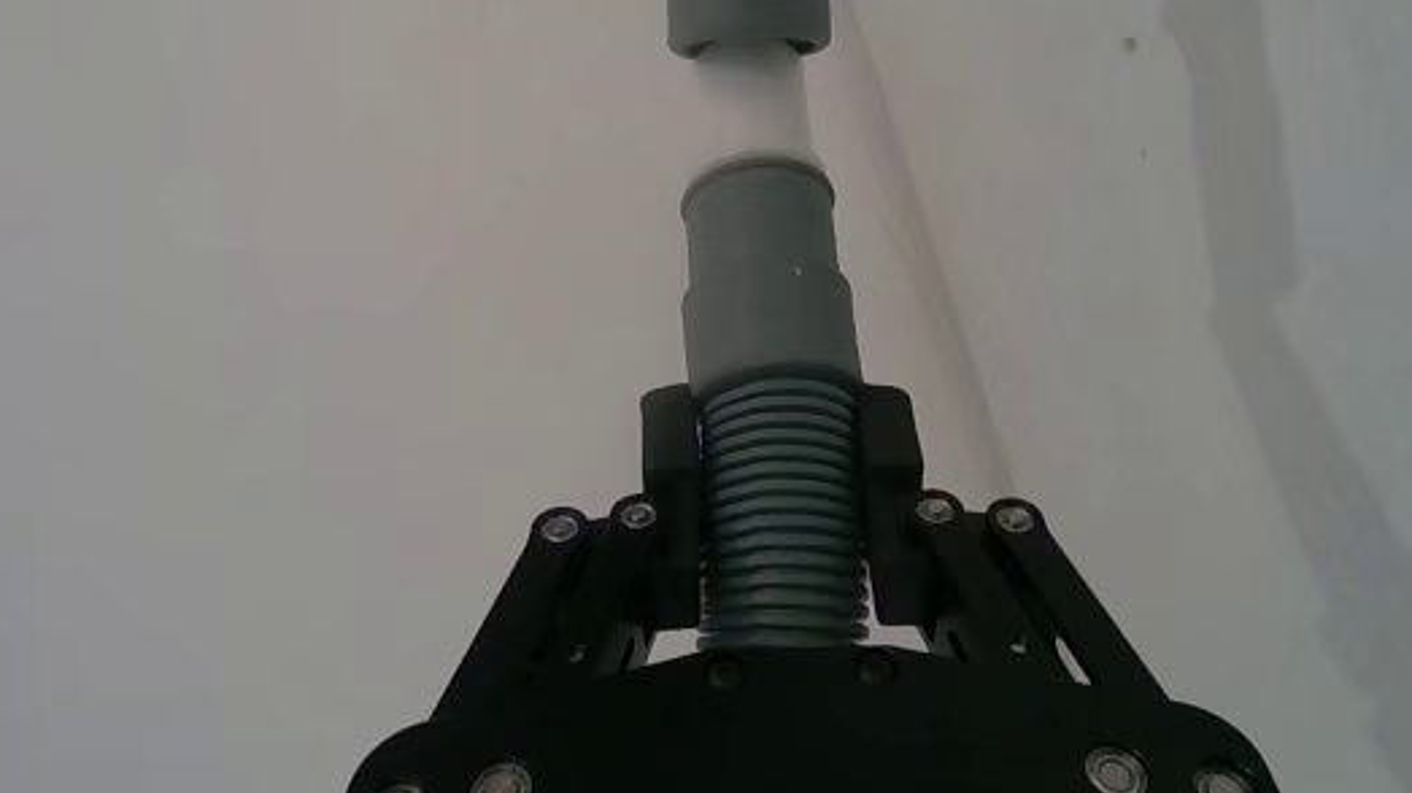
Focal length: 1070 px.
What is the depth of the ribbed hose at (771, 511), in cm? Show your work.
Physical size ≈ 2.1 cm
Edges: (705, 511), (854, 511)
Apparent size = 854 − 705 = 149 px
Depth = focal length × physical size ÷ apparent size = 1070 × 2.1 ÷ 149 = 15.1 cm
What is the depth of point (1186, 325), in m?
0.259
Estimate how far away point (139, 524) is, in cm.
42.2
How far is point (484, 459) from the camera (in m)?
0.434
